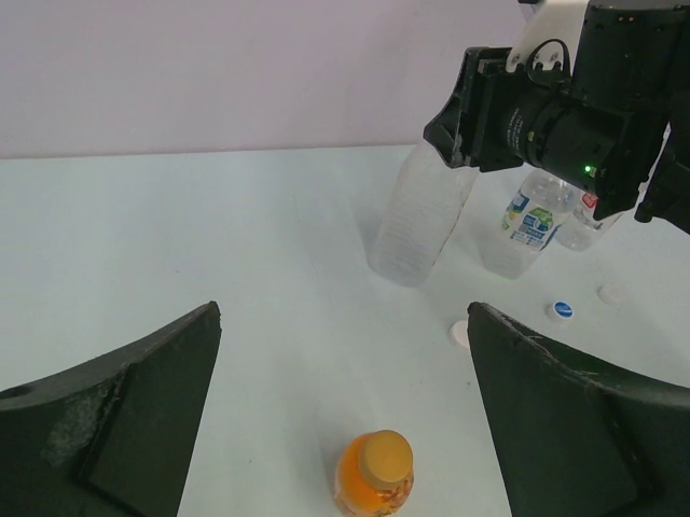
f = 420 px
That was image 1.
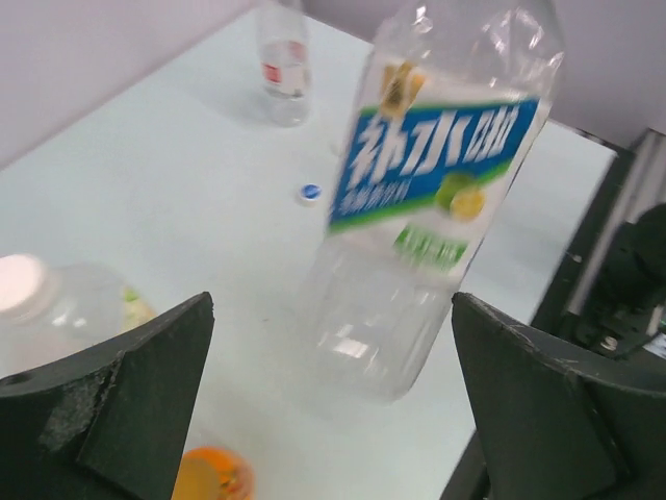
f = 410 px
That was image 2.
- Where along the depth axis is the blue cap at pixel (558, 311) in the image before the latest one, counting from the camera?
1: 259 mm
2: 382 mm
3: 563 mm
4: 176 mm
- 3
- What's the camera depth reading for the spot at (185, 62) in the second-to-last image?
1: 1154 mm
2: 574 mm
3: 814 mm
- 2
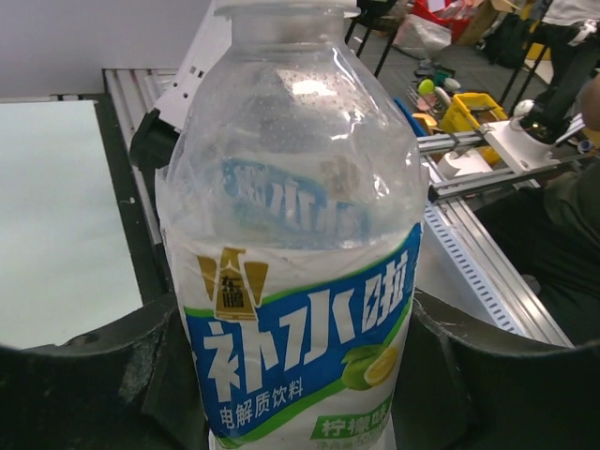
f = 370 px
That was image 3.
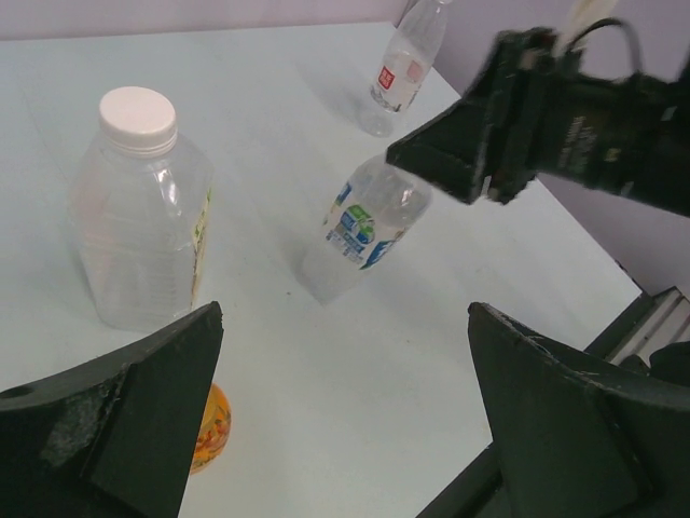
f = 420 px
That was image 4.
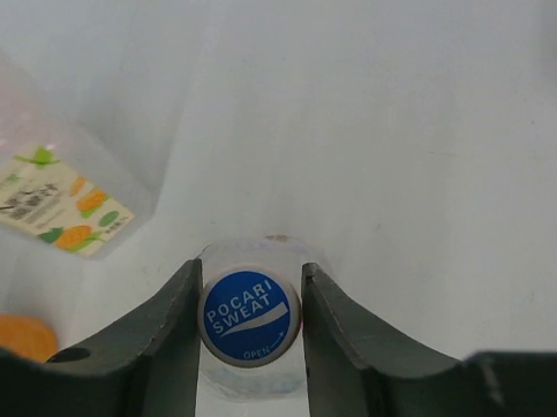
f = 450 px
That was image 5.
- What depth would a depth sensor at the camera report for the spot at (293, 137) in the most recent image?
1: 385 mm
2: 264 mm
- 1
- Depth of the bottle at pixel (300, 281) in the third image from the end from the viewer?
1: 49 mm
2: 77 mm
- 2
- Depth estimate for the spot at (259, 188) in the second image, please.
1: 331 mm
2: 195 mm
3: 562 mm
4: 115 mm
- 3
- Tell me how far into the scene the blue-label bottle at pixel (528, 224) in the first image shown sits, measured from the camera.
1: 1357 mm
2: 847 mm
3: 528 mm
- 3
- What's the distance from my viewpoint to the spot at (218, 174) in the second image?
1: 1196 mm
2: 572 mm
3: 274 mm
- 2
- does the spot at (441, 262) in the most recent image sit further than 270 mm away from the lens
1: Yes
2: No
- 1
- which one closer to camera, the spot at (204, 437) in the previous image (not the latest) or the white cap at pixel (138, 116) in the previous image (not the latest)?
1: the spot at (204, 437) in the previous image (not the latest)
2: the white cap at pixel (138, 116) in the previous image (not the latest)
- 2
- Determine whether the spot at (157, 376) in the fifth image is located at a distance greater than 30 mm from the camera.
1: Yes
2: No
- 1
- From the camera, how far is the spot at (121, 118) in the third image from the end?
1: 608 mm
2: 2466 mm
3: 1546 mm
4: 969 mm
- 1
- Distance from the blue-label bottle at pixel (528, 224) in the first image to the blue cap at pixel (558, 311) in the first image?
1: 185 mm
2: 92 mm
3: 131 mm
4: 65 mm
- 3
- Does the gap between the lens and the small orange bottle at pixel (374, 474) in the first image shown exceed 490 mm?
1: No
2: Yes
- 1
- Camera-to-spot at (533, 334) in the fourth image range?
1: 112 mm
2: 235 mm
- 1
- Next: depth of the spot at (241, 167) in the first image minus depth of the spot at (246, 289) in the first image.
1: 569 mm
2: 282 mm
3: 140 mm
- 3
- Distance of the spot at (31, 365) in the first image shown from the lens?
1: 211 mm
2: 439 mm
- 2
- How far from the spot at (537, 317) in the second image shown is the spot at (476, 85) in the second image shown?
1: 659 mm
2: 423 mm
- 2
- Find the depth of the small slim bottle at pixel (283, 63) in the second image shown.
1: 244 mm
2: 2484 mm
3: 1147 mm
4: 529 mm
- 4
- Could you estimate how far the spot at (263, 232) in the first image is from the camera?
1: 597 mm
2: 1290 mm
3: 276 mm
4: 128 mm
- 1
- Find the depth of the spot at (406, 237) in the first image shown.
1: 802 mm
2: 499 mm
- 2
